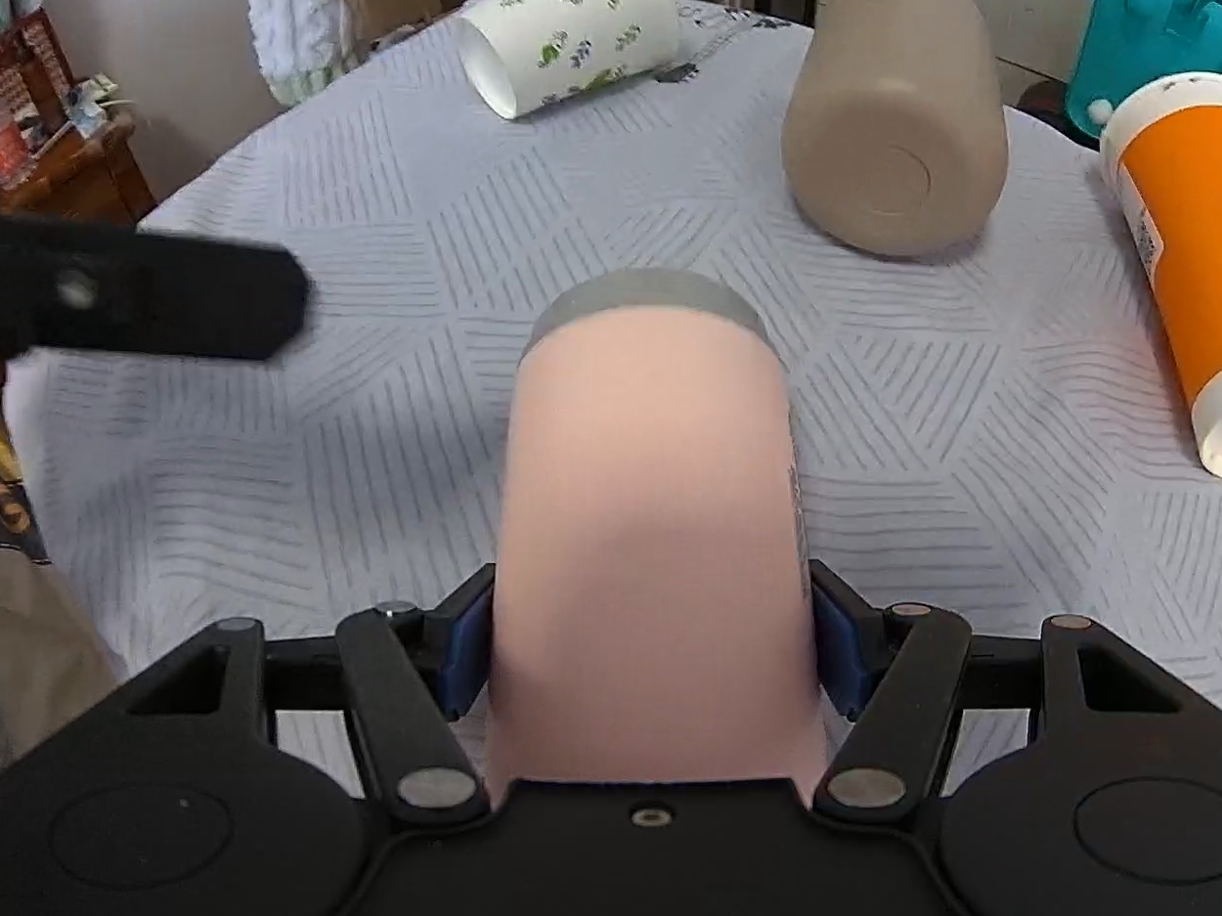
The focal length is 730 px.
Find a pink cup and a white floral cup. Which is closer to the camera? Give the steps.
Pink cup: at (648, 514), depth ≈ 10.9 cm
White floral cup: at (575, 21), depth ≈ 25.8 cm
Depths: 10.9 < 25.8
Answer: pink cup
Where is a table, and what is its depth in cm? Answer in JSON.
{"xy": [344, 279], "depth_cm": 23.3}
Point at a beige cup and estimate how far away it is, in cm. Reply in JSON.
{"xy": [897, 114], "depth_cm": 18.8}
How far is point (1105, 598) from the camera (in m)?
0.159
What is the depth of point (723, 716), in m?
0.097
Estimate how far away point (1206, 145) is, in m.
0.181
